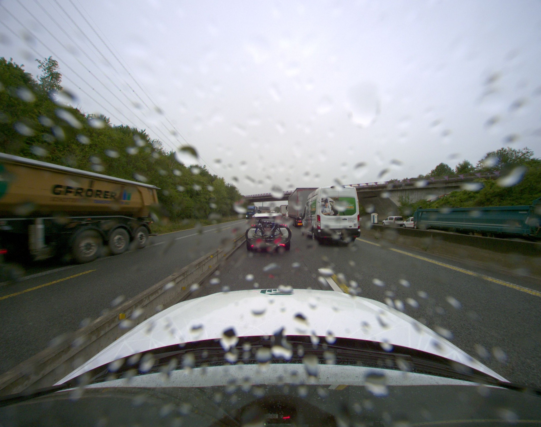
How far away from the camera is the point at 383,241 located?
10.7 metres

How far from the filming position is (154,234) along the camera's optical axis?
10184 mm

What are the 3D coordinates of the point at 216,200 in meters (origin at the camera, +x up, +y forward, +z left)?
(2.30, 38.79, 11.15)

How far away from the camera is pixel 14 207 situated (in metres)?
5.01

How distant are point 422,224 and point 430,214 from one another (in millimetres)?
882

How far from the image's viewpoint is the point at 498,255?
5.55 metres

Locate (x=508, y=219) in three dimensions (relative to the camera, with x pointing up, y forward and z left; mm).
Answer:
(-294, 8176, -9466)

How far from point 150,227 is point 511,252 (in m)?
13.1

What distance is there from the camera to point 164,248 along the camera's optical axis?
30.2 feet

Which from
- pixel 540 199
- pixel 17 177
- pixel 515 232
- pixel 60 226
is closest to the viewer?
pixel 17 177

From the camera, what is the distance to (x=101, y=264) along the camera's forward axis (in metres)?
6.22

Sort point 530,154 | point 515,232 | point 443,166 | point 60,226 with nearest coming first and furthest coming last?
point 60,226
point 515,232
point 530,154
point 443,166

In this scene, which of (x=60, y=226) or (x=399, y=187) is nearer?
(x=60, y=226)

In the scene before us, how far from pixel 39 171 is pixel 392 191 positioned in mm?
56364

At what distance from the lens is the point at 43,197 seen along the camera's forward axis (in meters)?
5.38

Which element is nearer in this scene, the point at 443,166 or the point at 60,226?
the point at 60,226

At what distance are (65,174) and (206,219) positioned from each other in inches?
1138

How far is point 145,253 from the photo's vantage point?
7980mm

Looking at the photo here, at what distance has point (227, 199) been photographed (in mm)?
55707

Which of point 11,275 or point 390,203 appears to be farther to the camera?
point 390,203

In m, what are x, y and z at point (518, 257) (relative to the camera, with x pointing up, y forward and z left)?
(-1.12, 5.10, -6.16)

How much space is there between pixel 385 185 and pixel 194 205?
4386cm

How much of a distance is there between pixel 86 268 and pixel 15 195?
92.8 inches
